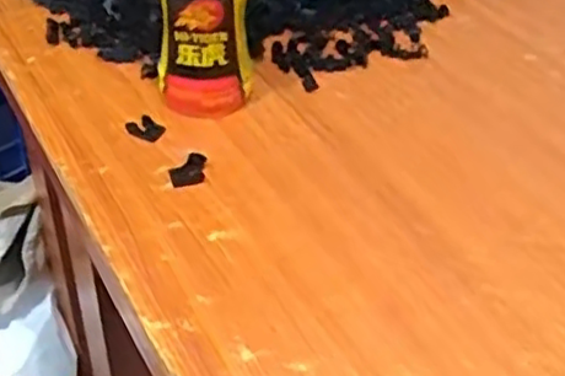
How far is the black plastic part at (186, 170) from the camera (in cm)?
53.5
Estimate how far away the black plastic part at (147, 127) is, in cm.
57.2
